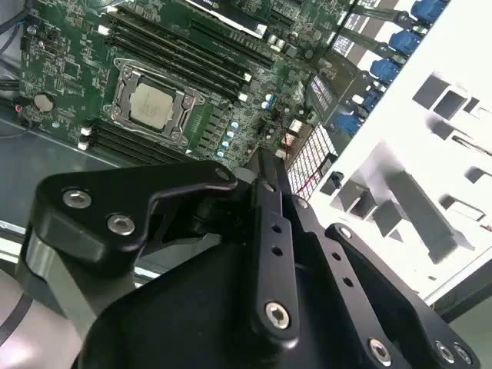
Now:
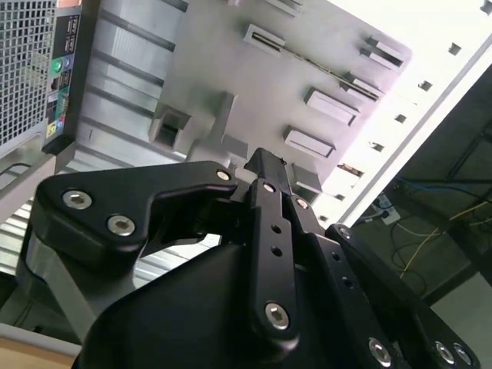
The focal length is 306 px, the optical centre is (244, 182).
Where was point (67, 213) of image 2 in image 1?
on the gripper
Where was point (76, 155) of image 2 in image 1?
hidden
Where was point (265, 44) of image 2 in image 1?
[460, 144]
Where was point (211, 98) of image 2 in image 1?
[391, 175]
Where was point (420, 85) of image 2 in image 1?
out of view
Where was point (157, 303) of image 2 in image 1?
on the gripper
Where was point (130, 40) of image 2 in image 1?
hidden
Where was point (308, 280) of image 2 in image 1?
on the gripper
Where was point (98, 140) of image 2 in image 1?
hidden
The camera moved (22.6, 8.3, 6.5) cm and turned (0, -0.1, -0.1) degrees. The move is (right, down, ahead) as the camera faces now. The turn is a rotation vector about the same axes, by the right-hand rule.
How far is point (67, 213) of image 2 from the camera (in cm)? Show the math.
Same point in image 1: it moves with the camera, so can't triangulate
Estimated depth ≈ 6.9 cm
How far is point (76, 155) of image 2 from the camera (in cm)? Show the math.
Same point in image 1: hidden, so can't triangulate
Estimated depth ≈ 38.0 cm
